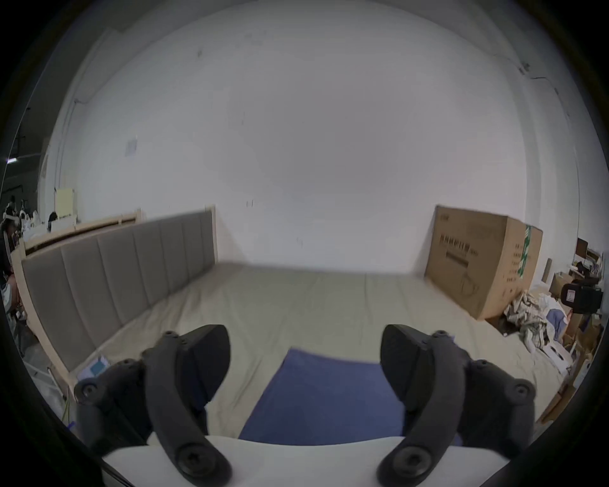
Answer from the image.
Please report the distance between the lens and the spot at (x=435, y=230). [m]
1.030 m.
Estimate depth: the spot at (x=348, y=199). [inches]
42.0 in.
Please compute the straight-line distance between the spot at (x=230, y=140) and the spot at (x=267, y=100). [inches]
14.5 in.
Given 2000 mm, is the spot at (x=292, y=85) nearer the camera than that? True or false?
True.
